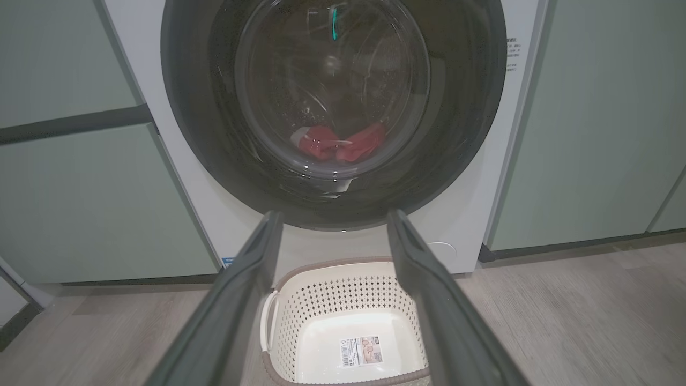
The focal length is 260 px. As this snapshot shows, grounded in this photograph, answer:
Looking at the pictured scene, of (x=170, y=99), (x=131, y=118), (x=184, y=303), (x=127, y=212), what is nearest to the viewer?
(x=170, y=99)

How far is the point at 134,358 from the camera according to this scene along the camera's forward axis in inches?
23.44

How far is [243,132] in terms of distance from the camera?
1.462 ft

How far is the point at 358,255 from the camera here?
62.5 cm

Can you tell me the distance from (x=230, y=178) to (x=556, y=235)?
0.750 meters

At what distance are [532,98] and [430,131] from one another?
0.638 ft

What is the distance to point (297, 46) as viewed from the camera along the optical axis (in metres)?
0.431

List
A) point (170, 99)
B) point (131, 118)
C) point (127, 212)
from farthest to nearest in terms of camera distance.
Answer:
1. point (127, 212)
2. point (131, 118)
3. point (170, 99)

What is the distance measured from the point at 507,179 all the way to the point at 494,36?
290 millimetres

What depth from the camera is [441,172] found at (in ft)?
1.493

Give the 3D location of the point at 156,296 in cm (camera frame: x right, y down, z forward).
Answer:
(-54.8, 27.2, 75.2)

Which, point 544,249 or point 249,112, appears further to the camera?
point 544,249

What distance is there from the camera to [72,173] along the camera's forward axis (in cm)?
50.9

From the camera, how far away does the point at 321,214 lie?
509mm

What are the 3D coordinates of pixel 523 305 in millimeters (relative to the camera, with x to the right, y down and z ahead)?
(430, 244, 614)

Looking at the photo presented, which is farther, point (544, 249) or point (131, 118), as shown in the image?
point (544, 249)

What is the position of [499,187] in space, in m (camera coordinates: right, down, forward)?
(0.329, -0.035, 0.550)

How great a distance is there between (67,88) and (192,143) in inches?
9.55

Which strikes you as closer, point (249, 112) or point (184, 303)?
point (249, 112)

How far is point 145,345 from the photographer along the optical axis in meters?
0.624

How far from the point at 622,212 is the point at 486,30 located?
1.948 feet

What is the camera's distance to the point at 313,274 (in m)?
0.577

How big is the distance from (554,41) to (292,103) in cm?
44.8
